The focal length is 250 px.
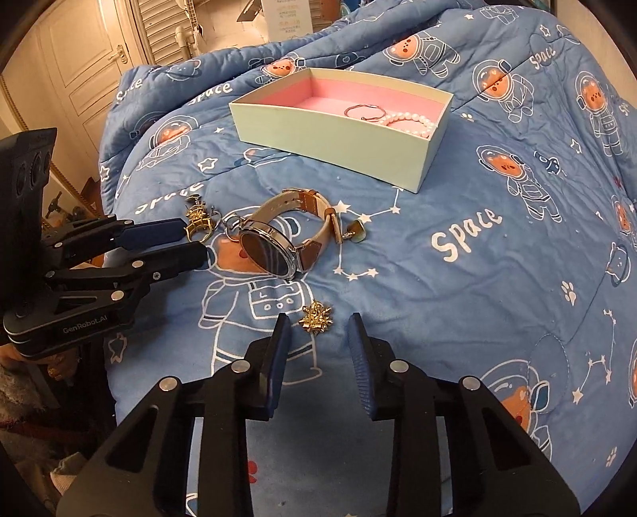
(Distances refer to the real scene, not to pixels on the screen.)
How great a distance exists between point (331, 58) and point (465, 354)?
0.409m

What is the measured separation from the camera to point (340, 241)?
14.7 centimetres

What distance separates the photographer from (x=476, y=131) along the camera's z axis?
234 millimetres

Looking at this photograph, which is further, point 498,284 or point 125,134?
point 125,134

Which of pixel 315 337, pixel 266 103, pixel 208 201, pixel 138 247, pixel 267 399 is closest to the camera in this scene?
pixel 267 399

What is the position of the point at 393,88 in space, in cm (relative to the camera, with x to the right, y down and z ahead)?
(9.1, -20.4, 23.6)

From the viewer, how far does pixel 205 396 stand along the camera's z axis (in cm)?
6.0

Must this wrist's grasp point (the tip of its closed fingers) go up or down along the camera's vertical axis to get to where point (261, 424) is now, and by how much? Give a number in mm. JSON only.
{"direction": "down", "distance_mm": 42}

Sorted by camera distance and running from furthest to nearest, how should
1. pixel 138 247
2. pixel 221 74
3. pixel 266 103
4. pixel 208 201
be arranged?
pixel 221 74 > pixel 266 103 > pixel 208 201 > pixel 138 247

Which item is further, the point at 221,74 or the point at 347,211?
the point at 221,74

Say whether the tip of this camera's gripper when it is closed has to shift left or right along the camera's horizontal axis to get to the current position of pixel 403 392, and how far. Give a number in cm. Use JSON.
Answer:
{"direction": "right", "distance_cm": 2.7}

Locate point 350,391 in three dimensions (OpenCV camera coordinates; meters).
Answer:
(0.016, 0.064, 0.103)

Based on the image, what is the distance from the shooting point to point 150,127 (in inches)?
10.50

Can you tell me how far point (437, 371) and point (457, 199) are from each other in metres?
0.131

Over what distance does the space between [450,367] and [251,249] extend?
5.12 inches

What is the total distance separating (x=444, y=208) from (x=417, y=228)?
0.104 feet

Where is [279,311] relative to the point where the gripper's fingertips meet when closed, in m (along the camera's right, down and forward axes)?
(-0.022, -0.006, 0.000)

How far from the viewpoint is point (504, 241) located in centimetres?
14.2

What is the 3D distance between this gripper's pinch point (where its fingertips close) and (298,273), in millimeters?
33

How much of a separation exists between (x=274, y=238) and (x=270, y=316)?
4.2cm

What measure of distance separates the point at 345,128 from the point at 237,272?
0.128 metres

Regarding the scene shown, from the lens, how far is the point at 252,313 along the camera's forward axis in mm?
128

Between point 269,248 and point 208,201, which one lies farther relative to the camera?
point 208,201

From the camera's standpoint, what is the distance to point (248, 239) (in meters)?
0.137

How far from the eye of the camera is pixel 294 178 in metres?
0.193

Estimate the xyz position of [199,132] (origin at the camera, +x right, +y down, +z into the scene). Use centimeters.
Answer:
(-14.9, -15.7, 25.4)

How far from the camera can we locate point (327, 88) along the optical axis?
0.282 m
